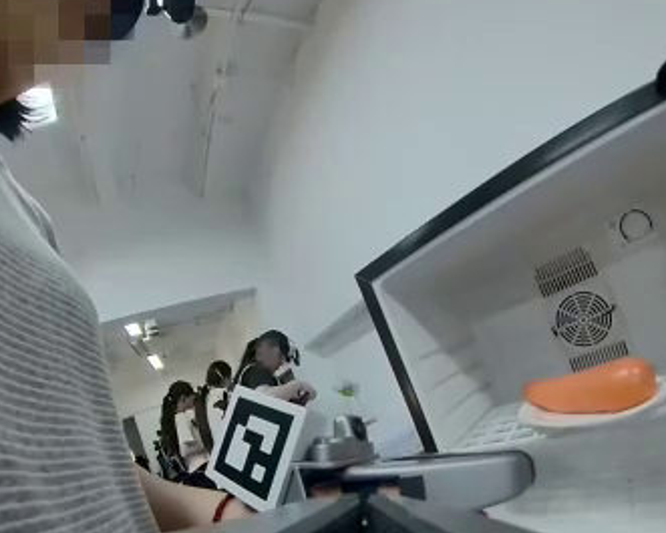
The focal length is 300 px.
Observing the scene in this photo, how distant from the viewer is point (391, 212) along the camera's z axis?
1420 mm

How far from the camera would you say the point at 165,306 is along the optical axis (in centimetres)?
239.8

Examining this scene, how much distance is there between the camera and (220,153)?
257.4 cm

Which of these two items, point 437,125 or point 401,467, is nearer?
point 401,467

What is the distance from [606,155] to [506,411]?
34.9 cm

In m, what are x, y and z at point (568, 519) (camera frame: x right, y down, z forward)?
(0.316, 0.316, 0.240)

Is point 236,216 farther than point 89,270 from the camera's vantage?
Yes

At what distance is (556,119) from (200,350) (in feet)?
14.378

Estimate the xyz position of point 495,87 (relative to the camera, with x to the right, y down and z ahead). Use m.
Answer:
(0.516, -0.625, 0.921)

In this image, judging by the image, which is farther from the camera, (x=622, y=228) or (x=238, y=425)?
(x=622, y=228)

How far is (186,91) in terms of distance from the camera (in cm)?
205.7

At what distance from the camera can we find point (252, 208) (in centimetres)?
299.5

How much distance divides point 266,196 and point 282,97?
801mm

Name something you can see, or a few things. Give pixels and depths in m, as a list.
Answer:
- sausage (590, 389): 0.216 m

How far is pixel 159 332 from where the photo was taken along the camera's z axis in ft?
12.699

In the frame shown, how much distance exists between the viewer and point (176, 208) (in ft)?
9.161

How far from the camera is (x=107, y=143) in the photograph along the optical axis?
2.111 metres

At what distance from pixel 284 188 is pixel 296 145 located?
13.82 inches
